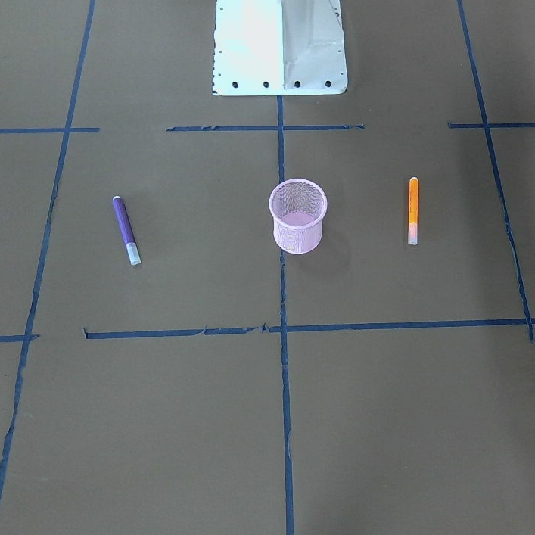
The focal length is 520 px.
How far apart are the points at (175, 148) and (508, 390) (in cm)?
71.1
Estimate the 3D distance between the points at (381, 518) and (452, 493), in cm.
10.8
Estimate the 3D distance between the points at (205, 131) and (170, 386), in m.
0.477
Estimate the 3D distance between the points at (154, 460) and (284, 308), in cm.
29.3
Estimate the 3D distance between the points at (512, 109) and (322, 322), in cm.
59.1
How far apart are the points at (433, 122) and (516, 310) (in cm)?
39.8
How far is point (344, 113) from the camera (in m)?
1.015
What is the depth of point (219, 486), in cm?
73.6
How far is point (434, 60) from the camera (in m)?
1.080
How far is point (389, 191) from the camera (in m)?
0.950
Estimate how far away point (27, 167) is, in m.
0.937
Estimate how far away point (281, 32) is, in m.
0.952
